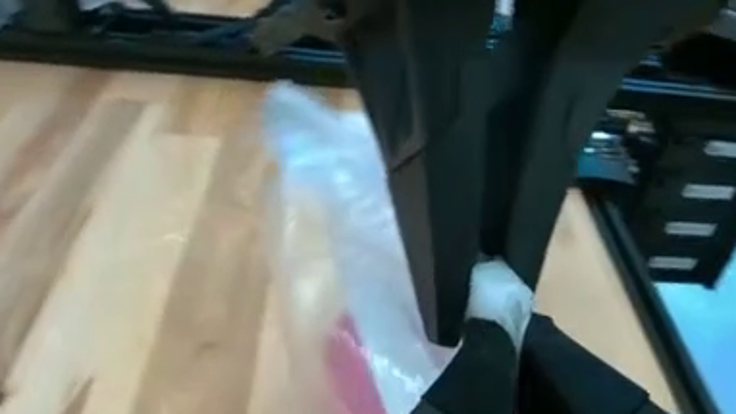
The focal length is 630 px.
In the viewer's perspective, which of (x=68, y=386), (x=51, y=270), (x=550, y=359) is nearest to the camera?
(x=550, y=359)

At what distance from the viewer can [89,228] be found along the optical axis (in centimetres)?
33.8

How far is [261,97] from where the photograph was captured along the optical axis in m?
0.463

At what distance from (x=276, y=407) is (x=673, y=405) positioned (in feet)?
0.565

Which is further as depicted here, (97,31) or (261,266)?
(97,31)

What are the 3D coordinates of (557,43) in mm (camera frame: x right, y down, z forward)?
(36, -31, 116)

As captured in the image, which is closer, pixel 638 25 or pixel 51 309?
pixel 638 25

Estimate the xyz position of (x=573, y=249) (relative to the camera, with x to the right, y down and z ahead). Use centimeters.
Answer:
(11.8, 2.4, 34.5)

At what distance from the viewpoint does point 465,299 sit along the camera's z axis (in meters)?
0.113

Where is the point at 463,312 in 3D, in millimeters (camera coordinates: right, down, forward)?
(18, 20, 113)

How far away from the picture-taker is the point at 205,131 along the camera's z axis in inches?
16.61

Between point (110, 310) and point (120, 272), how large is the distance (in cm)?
2.6

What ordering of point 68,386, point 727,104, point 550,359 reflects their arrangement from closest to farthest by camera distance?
point 550,359
point 68,386
point 727,104

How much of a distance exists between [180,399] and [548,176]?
0.642 ft

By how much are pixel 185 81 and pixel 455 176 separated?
39.9 centimetres

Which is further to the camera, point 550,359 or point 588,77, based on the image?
point 588,77

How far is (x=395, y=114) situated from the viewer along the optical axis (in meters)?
0.129

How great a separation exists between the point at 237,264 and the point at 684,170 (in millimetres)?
386

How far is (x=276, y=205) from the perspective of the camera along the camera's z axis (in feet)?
1.191

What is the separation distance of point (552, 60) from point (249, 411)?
0.193 m

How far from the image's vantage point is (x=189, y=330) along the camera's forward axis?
0.285 meters

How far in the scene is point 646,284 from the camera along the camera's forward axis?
324 mm

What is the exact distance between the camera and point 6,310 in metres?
0.288
